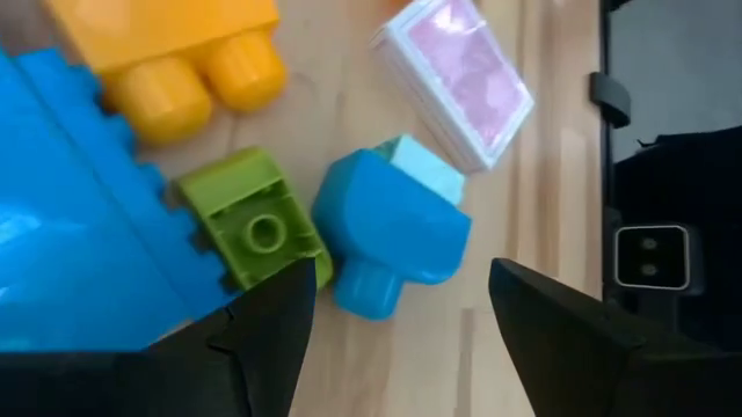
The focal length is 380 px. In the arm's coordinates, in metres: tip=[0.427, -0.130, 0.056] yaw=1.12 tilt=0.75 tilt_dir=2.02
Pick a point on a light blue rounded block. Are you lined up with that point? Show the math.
Light blue rounded block: at (428, 169)
Going straight down, the gripper lands at: (344, 281)
Error right in the image ≈ 0.032 m
Error up in the image ≈ 0.048 m
Image right, in the arm's axes = (cos(yaw), sin(yaw)) = (cos(1.12), sin(1.12)) = (0.436, 0.900)
Image up, in the arm's axes = (-sin(yaw), cos(yaw)) = (-0.900, 0.436)
Move = error right × image right + error up × image up = 0.032 × (0.436, 0.900) + 0.048 × (-0.900, 0.436) = (-0.029, 0.050) m
Goal = tip + move = (0.427, -0.130) + (-0.029, 0.050) = (0.398, -0.080) m
Length of the move = √((-0.029)² + 0.050²) = 0.058 m
Lined up (within 0.02 m)? 0.058 ≥ 0.02, so no
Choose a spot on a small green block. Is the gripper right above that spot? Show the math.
Small green block: at (256, 226)
Going straight down, the gripper lands at: (344, 281)
Error right in the image ≈ -0.035 m
Error up in the image ≈ 0.019 m
Image right, in the arm's axes = (cos(yaw), sin(yaw)) = (cos(1.12), sin(1.12)) = (0.436, 0.900)
Image up, in the arm's axes = (-sin(yaw), cos(yaw)) = (-0.900, 0.436)
Move = error right × image right + error up × image up = -0.035 × (0.436, 0.900) + 0.019 × (-0.900, 0.436) = (-0.032, -0.023) m
Goal = tip + move = (0.427, -0.130) + (-0.032, -0.023) = (0.395, -0.153) m
Length of the move = √((-0.032)² + (-0.023)²) = 0.039 m
Lined up (within 0.02 m)? 0.039 ≥ 0.02, so no
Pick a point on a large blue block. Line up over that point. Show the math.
Large blue block: at (70, 242)
Going straight down, the gripper lands at: (344, 281)
Error right in the image ≈ -0.085 m
Error up in the image ≈ 0.008 m
Image right, in the arm's axes = (cos(yaw), sin(yaw)) = (cos(1.12), sin(1.12)) = (0.436, 0.900)
Image up, in the arm's axes = (-sin(yaw), cos(yaw)) = (-0.900, 0.436)
Move = error right × image right + error up × image up = -0.085 × (0.436, 0.900) + 0.008 × (-0.900, 0.436) = (-0.044, -0.073) m
Goal = tip + move = (0.427, -0.130) + (-0.044, -0.073) = (0.383, -0.203) m
Length of the move = √((-0.044)² + (-0.073)²) = 0.085 m
Lined up before the move (within 0.02 m)? 0.085 ≥ 0.02, so no
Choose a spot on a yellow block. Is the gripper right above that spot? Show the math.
Yellow block: at (174, 52)
Going straight down, the gripper lands at: (344, 281)
Error right in the image ≈ -0.068 m
Error up in the image ≈ 0.068 m
Image right, in the arm's axes = (cos(yaw), sin(yaw)) = (cos(1.12), sin(1.12)) = (0.436, 0.900)
Image up, in the arm's axes = (-sin(yaw), cos(yaw)) = (-0.900, 0.436)
Move = error right × image right + error up × image up = -0.068 × (0.436, 0.900) + 0.068 × (-0.900, 0.436) = (-0.091, -0.032) m
Goal = tip + move = (0.427, -0.130) + (-0.091, -0.032) = (0.336, -0.162) m
Length of the move = √((-0.091)² + (-0.032)²) = 0.096 m
Lined up (within 0.02 m)? 0.096 ≥ 0.02, so no
